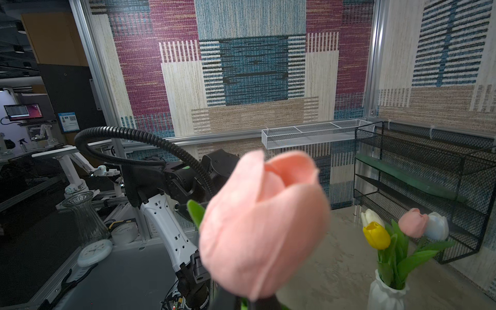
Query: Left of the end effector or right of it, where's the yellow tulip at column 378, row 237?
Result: right
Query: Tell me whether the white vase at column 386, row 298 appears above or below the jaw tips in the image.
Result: Below
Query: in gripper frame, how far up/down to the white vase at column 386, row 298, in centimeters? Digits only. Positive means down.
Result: +29.9
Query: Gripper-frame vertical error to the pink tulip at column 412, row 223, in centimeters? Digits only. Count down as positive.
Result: +13.8
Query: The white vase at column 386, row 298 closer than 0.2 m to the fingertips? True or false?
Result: False
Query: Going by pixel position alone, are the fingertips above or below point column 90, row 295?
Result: Above
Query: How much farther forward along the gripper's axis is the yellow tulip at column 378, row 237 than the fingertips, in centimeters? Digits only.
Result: 13.9
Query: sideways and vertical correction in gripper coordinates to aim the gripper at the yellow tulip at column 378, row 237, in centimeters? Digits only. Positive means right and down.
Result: +21.8, +15.6
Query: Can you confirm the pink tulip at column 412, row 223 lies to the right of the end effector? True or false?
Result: True
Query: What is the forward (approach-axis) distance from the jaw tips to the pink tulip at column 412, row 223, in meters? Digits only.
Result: 0.150
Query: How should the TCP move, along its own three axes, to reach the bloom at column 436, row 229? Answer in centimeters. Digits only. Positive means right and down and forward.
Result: +32.8, +15.6, +15.4
